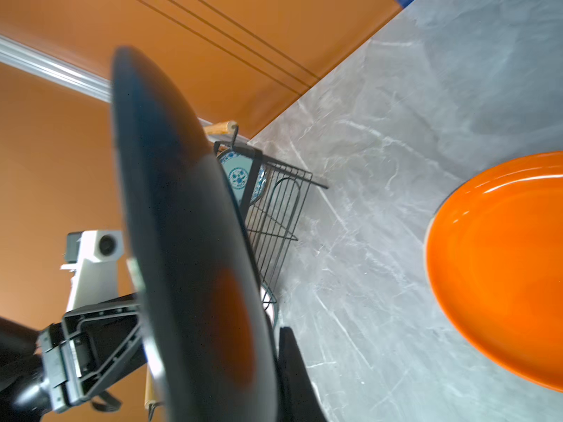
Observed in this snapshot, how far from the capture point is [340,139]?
1.416 feet

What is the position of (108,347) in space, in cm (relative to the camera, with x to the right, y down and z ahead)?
(-14.7, 10.8, 19.7)

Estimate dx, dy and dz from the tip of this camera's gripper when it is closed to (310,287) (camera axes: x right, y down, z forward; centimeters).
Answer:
(5.5, 7.5, 32.1)

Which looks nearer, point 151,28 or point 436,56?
point 436,56

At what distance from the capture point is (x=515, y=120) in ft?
0.757

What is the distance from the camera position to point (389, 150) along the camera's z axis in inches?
13.29

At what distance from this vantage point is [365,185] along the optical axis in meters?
0.362

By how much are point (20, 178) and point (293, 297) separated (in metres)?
0.724

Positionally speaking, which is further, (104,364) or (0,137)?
(0,137)

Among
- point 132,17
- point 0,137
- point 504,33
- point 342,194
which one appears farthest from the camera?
point 0,137

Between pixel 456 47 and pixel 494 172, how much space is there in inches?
6.69

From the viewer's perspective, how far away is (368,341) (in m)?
0.307

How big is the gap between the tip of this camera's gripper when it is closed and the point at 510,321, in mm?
215

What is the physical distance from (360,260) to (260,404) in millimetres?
302

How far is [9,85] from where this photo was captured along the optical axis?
1.842 ft

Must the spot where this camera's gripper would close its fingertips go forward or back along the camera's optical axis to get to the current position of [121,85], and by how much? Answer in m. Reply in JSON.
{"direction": "back", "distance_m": 0.033}

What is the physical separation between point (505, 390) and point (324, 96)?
476 millimetres

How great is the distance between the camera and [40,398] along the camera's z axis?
213mm

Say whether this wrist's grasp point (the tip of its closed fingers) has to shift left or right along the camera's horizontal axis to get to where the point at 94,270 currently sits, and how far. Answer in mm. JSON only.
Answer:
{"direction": "left", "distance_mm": 191}

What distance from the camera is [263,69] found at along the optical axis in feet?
1.823

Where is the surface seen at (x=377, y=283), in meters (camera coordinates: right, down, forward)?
(0.122, 0.087, 0.312)

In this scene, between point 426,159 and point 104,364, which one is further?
point 426,159

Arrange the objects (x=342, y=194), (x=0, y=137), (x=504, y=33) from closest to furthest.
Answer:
(x=504, y=33) → (x=342, y=194) → (x=0, y=137)

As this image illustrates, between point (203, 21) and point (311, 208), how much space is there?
41.1 centimetres

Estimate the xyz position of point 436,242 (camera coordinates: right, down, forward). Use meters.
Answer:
(0.154, 0.029, 0.244)

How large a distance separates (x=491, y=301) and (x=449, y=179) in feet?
0.390

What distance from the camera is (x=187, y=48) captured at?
1.719 ft
